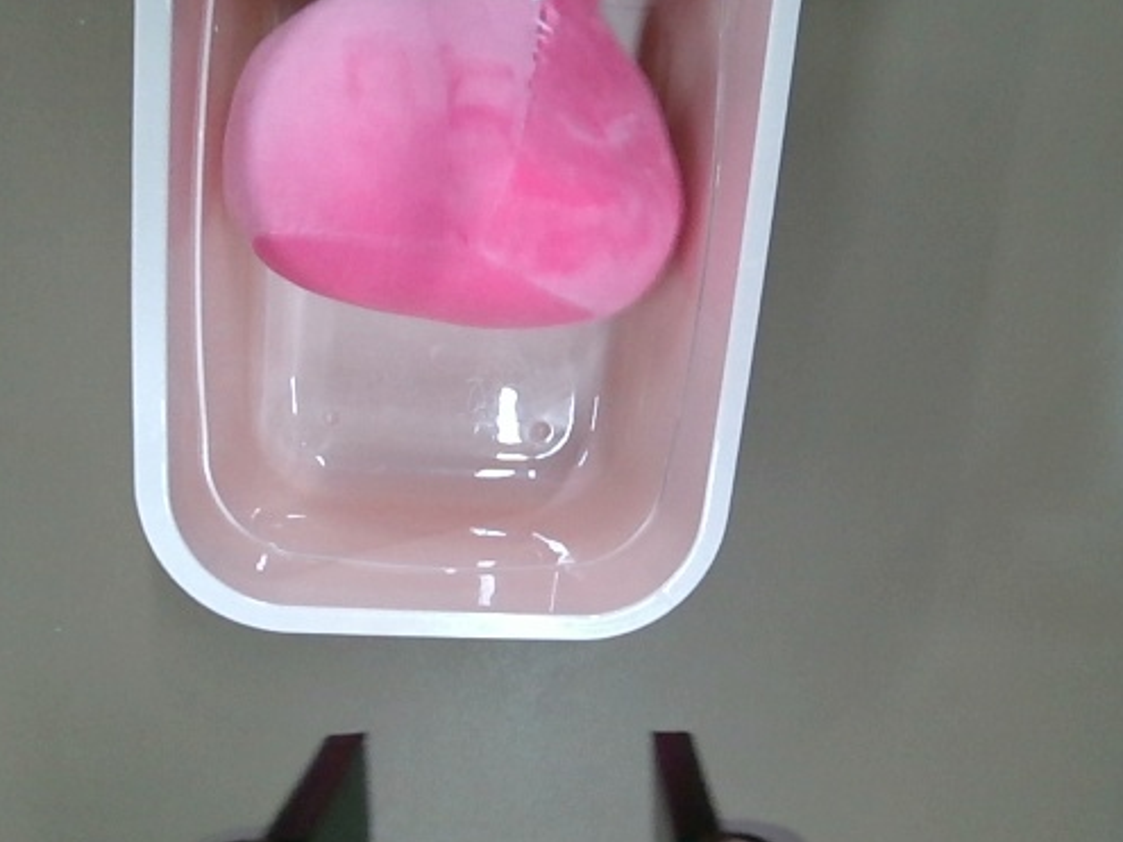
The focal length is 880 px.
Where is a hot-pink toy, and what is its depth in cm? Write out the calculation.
Location: (448, 150)
Edges: (230, 116), (661, 116)
Size in pixels = 661 - 230 = 431 px
Physical size ~ 17.5 cm
Depth = focal length * physical size / size in pixels = 880 * 17.5 / 431 = 35.7 cm
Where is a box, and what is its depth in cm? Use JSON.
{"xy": [357, 473], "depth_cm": 47.3}
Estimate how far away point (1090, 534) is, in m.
0.567
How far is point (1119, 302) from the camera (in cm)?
53.3
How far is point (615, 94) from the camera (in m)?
0.355
